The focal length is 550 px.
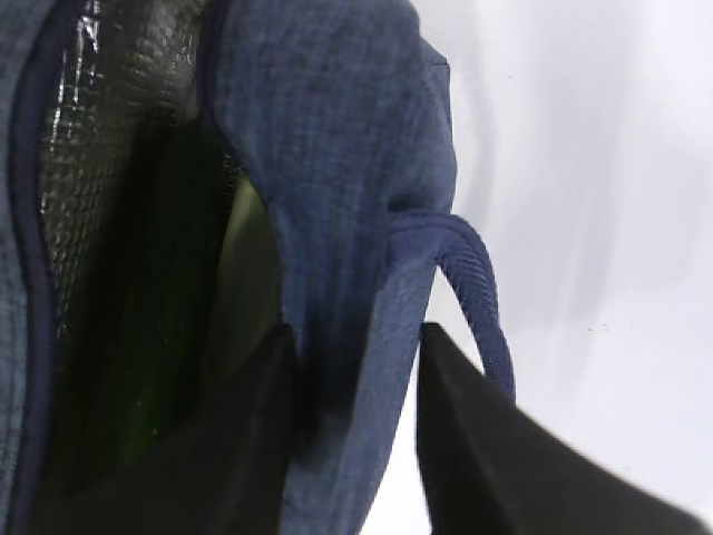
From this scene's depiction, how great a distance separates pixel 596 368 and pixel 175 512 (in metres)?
0.28

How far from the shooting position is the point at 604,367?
0.971ft

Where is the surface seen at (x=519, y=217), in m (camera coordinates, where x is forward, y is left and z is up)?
(0.293, -0.086, 0.016)

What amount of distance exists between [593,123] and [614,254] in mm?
70

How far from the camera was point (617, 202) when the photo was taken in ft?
0.94

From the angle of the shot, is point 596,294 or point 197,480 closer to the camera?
point 197,480

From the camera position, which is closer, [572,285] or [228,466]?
[228,466]

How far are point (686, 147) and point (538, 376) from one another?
0.463 ft

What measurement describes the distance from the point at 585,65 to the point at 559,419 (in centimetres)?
18.9

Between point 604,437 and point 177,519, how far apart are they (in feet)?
0.96

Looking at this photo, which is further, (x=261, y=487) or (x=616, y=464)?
(x=616, y=464)

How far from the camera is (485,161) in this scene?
29.1cm

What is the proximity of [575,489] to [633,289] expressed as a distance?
0.845ft

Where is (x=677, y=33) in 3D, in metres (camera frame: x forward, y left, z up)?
(0.282, -0.163, 0.109)

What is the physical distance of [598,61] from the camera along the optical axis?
0.28 meters

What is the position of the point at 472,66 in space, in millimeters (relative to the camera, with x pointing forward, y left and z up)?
(288, -60, 95)

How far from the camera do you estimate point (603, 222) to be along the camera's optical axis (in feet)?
0.95

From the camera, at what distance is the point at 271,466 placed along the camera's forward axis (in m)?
0.09

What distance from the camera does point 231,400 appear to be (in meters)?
0.09

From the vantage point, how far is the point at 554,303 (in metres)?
0.30

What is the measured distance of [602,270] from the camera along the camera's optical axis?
0.959 feet
